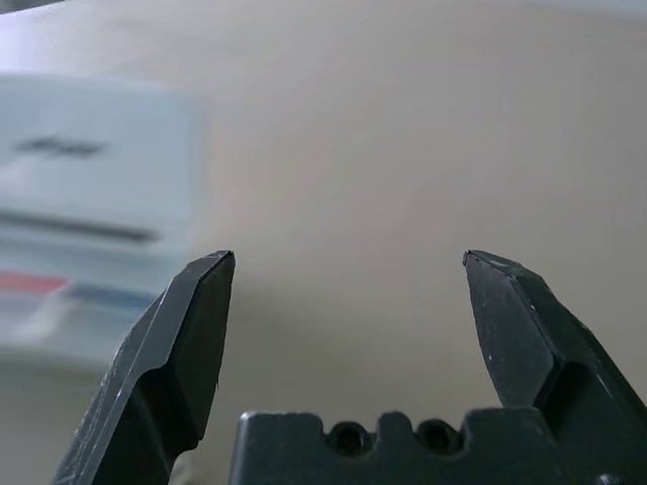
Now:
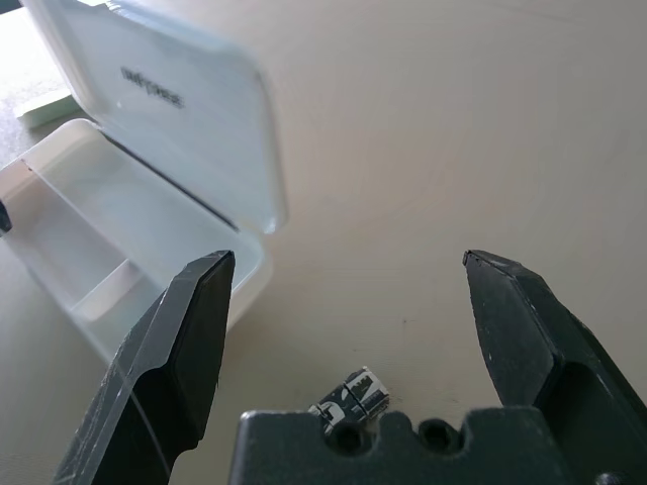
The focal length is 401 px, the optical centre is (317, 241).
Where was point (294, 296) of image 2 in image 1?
hidden
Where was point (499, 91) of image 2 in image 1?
[335, 158]
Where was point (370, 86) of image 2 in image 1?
[220, 152]
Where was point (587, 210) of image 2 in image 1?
[402, 262]
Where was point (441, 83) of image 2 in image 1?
[285, 151]
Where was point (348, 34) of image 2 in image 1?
[203, 103]
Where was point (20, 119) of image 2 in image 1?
out of view
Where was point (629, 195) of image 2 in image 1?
[434, 247]
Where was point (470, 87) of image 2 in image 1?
[311, 155]
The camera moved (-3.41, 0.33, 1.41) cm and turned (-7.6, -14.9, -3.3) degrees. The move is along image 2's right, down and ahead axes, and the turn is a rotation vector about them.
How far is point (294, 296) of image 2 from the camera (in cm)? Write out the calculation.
Match in image 1: hidden, so can't triangulate
Depth ≈ 21.8 cm
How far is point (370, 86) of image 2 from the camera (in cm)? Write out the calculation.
Match in image 1: (220, 152)
Lens distortion: small
Corrected for the turn = (220, 152) rotated by (7.6, 14.9, 3.3) degrees = (331, 95)
Shift in x = 331 − 370 = -39 px
Pixels from centre = 331 − 317 = 14 px
Depth = (focal length × move right − pixels from centre × move ahead) / shift = (401 × (-3.41) − 14 × 1.41) / (-39) = (-1367.41 − 19.74) / (-39) = -1387.15 / (-39) = 35.6 cm
